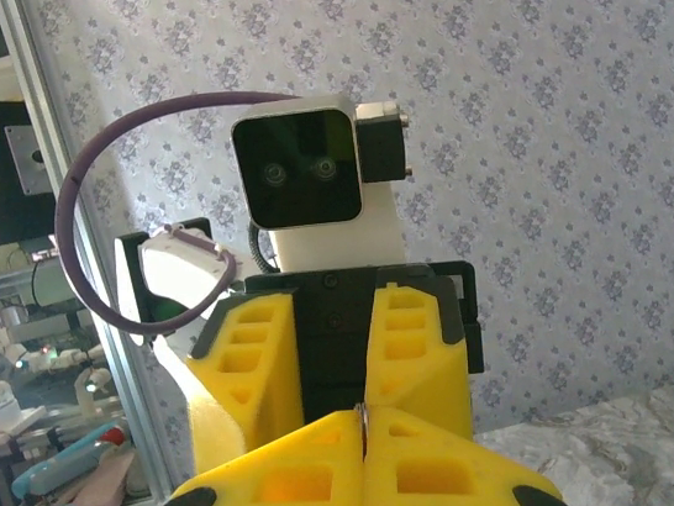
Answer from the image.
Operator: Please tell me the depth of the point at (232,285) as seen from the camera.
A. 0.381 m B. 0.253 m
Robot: A
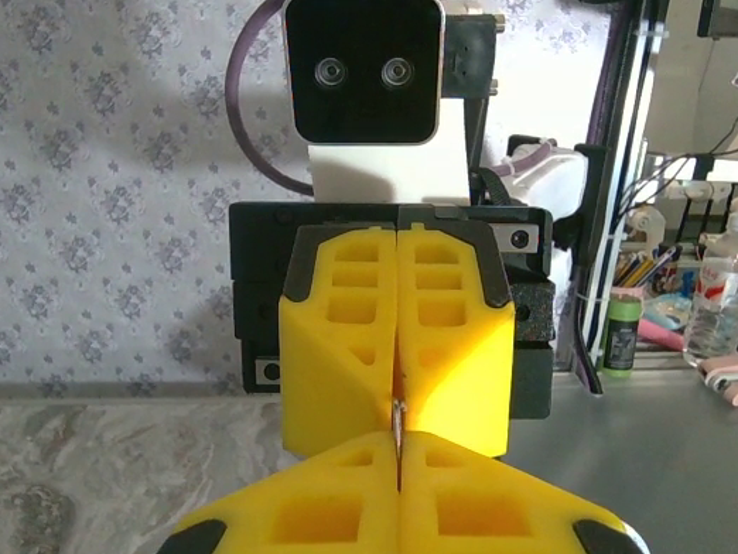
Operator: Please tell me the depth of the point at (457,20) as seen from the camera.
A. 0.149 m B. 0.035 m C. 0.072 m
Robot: A
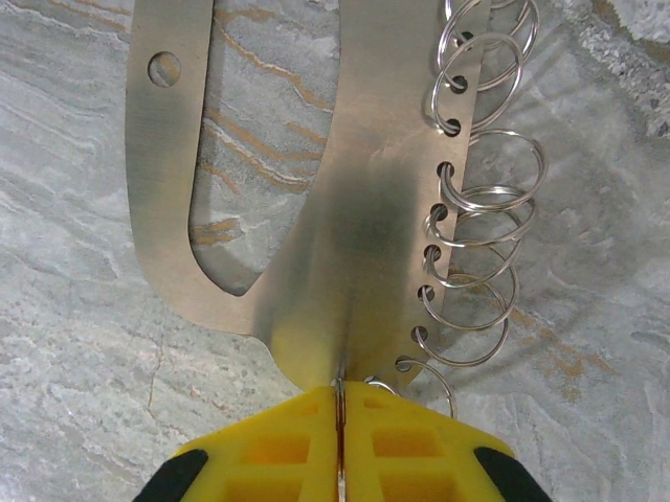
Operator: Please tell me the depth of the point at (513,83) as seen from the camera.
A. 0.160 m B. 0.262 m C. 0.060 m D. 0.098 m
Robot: D
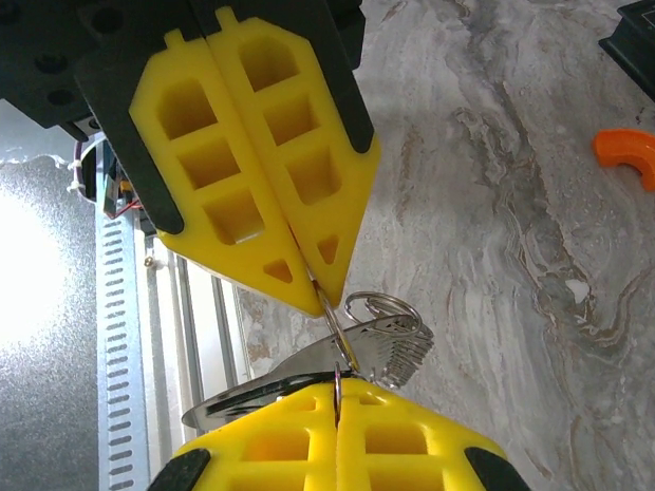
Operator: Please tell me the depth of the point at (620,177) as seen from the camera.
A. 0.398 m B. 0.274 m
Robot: A
